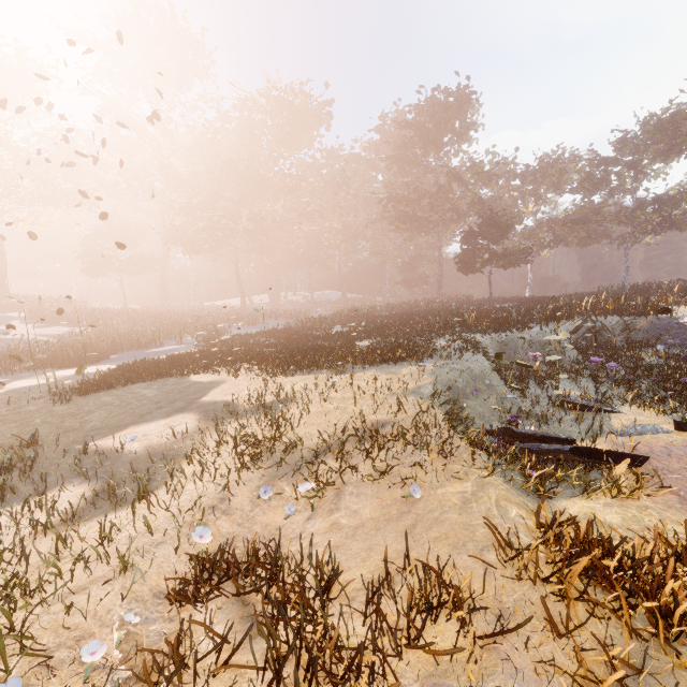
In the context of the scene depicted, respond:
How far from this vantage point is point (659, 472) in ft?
18.0

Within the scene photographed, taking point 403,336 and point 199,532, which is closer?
point 199,532

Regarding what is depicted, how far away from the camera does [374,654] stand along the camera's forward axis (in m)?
2.60

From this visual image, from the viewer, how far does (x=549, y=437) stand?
6039 millimetres

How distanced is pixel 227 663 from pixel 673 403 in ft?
34.2

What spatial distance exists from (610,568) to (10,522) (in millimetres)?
7513

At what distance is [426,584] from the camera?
10.6ft

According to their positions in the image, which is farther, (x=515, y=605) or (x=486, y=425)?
(x=486, y=425)

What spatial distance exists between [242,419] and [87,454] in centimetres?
312

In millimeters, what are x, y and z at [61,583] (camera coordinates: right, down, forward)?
(-3073, 2616, 3746)

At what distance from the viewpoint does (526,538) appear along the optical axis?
159 inches

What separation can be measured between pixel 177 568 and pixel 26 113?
179 ft

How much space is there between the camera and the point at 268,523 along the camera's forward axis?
4910 mm

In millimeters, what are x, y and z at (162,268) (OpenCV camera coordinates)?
(-28550, -11776, 54219)

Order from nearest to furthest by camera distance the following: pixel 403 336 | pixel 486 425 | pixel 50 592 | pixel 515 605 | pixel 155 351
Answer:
pixel 515 605
pixel 50 592
pixel 486 425
pixel 403 336
pixel 155 351

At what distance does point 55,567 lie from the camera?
12.3 feet

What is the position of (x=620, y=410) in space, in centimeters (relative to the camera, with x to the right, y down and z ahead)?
(653, 158, 808)

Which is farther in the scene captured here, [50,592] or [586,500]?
[586,500]

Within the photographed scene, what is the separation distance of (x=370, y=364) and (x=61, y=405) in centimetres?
913

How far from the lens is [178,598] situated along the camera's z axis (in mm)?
3531

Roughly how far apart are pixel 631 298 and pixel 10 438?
29.8 meters

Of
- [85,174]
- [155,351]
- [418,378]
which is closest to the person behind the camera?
[418,378]

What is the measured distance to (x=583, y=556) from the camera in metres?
3.53
